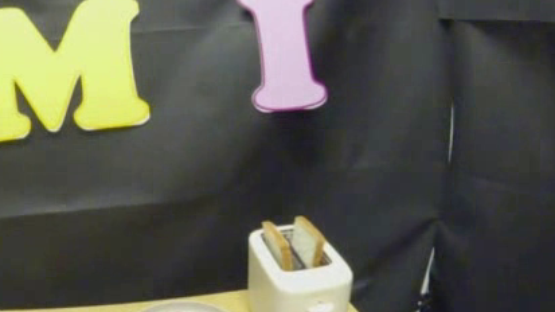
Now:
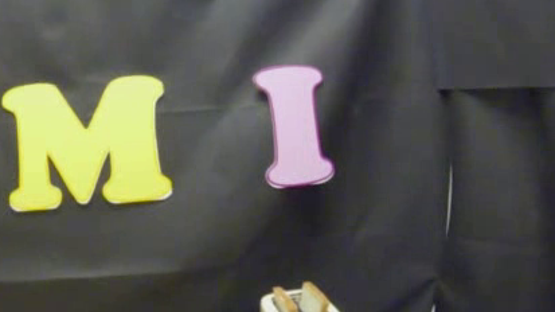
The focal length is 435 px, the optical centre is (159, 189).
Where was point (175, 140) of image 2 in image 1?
[152, 61]
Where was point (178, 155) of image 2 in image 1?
[155, 77]
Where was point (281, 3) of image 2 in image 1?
out of view
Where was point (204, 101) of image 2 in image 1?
[184, 21]
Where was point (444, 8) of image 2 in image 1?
out of view
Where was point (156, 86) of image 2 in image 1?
[131, 6]
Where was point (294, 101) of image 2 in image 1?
[283, 21]
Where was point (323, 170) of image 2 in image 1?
[315, 94]
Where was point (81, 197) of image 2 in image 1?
[51, 124]
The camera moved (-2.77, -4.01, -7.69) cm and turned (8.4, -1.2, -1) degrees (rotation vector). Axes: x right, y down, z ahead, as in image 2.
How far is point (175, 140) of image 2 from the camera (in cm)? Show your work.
Same point in image 1: (152, 61)
Lens distortion: too large to triangulate
Depth by eye: about 96.2 cm
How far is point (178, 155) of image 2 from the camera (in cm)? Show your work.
Same point in image 1: (155, 77)
Lens distortion: too large to triangulate
Depth by eye: about 96.4 cm
